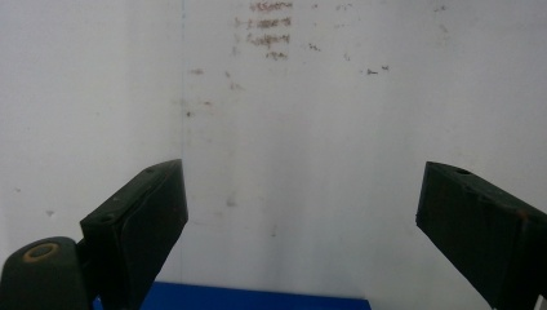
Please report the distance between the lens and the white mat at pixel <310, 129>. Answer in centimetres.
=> 20.8
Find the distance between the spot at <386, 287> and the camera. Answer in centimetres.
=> 22.8
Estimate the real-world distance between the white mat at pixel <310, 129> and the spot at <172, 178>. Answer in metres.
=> 0.138
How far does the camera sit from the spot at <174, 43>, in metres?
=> 0.202
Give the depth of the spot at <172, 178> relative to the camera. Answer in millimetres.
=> 85
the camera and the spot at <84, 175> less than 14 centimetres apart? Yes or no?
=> no
